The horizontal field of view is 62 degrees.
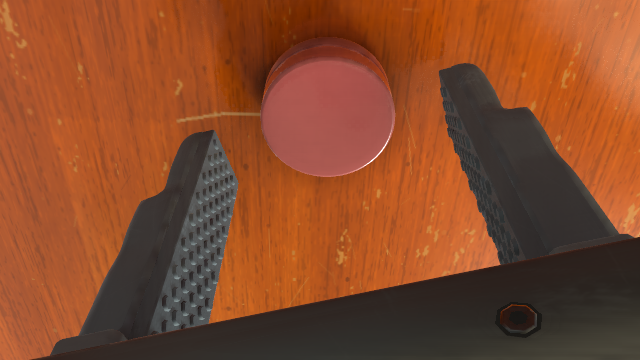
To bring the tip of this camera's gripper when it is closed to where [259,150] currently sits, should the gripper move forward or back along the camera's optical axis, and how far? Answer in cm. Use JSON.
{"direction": "forward", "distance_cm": 3.3}

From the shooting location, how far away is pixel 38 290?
8.77 inches

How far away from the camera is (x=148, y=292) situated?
10.0 centimetres

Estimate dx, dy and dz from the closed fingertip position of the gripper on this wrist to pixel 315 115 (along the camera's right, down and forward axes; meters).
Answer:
(-0.005, -0.005, 0.004)

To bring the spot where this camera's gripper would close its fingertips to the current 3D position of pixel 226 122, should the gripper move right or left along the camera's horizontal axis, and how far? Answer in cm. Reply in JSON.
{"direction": "left", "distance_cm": 3.5}

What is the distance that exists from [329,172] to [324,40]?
40mm

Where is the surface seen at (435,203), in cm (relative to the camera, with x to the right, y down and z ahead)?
(4.3, 0.9, 19.8)

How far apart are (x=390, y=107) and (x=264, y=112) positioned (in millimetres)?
37

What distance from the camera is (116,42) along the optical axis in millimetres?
163

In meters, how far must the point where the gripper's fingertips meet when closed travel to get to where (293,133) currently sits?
0.014

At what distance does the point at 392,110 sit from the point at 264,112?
0.123 feet

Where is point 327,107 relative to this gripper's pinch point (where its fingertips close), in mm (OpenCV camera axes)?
(-1, -7, 3)

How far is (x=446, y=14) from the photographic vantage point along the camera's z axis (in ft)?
0.519

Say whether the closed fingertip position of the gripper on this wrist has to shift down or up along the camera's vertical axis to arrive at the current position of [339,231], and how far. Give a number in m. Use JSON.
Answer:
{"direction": "down", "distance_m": 0.034}

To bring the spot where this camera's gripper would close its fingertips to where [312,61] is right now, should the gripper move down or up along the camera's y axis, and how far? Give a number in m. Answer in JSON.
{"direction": "up", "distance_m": 0.018}

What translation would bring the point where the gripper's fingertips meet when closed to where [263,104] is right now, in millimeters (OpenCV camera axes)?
(-20, -8, 2)

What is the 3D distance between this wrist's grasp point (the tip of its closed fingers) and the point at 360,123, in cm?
1.1

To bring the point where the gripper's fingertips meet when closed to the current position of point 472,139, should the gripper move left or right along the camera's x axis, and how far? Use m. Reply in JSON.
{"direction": "right", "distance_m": 0.028}

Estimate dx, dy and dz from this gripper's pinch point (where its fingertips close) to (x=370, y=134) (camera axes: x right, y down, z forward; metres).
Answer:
(0.012, 0.001, 0.008)

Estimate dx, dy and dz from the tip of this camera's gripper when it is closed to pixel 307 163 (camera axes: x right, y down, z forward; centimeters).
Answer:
(-0.7, 0.9, 1.4)
